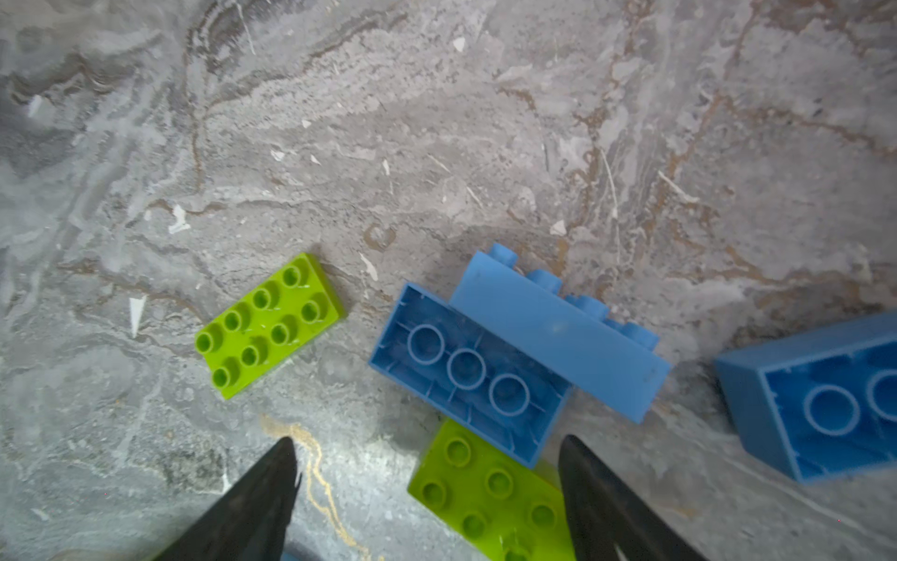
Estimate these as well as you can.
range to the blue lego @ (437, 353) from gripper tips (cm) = 3.0
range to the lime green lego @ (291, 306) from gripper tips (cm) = 8.5
